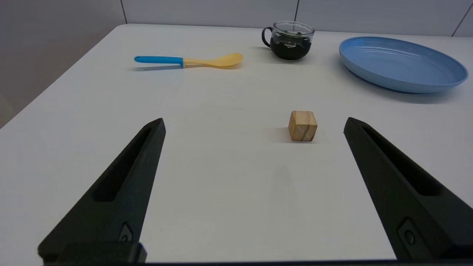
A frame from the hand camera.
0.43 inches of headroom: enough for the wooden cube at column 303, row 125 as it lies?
nope
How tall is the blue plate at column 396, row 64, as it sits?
1.1 inches
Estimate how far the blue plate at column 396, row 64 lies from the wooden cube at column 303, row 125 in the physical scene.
12.1 inches
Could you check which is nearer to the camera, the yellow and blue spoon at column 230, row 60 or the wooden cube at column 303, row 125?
the wooden cube
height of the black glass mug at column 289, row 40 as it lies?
2.0 inches
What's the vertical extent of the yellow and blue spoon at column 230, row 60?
0.8 inches
